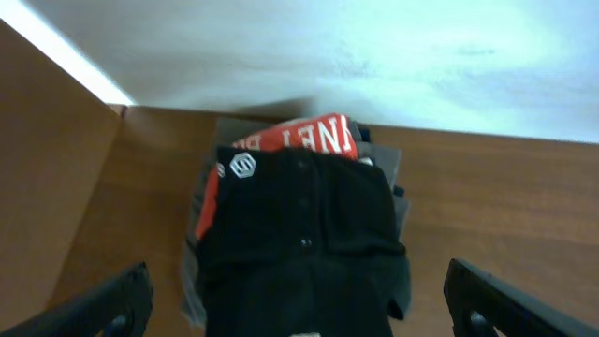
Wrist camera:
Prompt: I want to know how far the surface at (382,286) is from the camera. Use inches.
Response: 11.5

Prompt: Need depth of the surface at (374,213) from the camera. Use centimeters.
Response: 30.7

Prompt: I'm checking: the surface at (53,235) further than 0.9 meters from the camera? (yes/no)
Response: no

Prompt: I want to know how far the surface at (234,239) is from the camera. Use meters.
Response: 0.275

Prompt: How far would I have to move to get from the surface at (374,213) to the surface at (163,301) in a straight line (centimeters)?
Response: 32.1

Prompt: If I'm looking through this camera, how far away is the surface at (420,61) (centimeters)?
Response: 34.2

